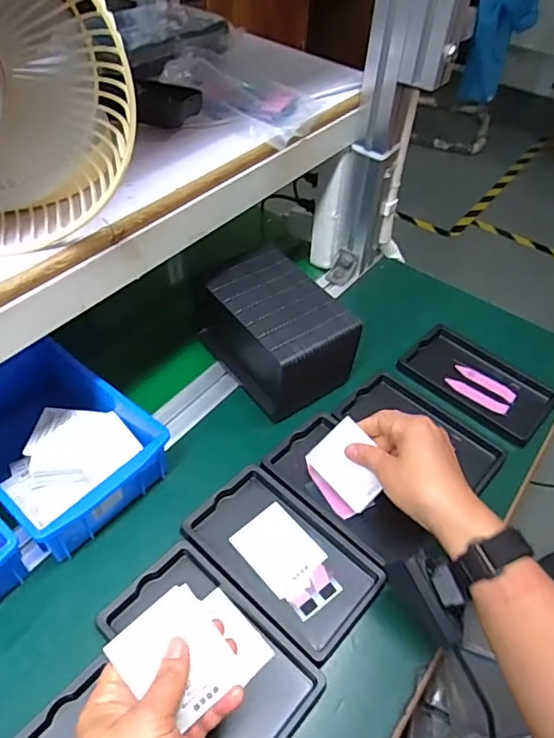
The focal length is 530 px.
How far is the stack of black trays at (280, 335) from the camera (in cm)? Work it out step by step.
Edge pixels: (225, 268), (335, 390)
Real size ≈ 17.7 cm
Size in pixels = √((335 - 225)² + (390 - 268)²) = 164 px
Distance from the camera = focal length · real size / size in pixels = 530 · 17.7 / 164 = 57.2 cm
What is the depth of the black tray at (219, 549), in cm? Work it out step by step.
Edge pixels: (219, 491), (355, 622)
Real size ≈ 16.4 cm
Size in pixels = √((355 - 219)² + (622 - 491)²) = 189 px
Distance from the camera = focal length · real size / size in pixels = 530 · 16.4 / 189 = 46.0 cm
